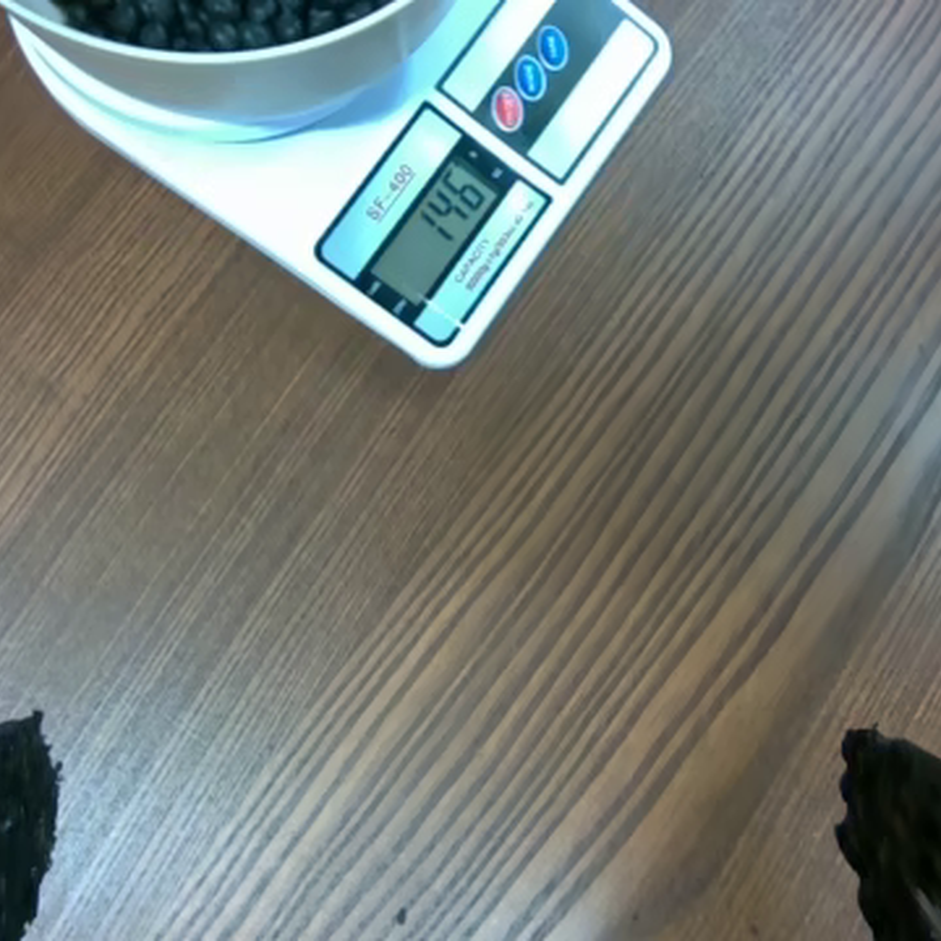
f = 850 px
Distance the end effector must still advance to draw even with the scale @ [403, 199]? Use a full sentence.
In the pointing direction, the distance still to close between the jaws and the scale @ [403, 199] is 22.6 centimeters.
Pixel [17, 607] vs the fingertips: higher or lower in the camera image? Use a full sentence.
Pixel [17, 607] is higher in the camera image.
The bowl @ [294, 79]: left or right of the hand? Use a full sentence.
Horizontally, the bowl @ [294, 79] is offset from the gripper to the left.
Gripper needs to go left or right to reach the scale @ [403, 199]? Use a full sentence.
With respect to the fingers, the scale @ [403, 199] is located on the left.
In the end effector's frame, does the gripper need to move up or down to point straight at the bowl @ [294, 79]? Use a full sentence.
In the gripper's own frame, pointing straight at the bowl @ [294, 79] requires the gripper to move up.
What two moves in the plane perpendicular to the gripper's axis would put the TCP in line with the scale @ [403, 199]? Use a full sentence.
To center the scale @ [403, 199] on the tool axis, the gripper moves 2.2 centimeters to the left and 2.9 centimeters up.
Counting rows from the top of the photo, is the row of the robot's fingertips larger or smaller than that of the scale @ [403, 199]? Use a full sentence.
The row number is larger for the robot's fingertips.
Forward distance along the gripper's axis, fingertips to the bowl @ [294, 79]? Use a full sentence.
Only counting the approach direction, the bowl @ [294, 79] is forward of the fingertip plane by 16.1 centimeters.
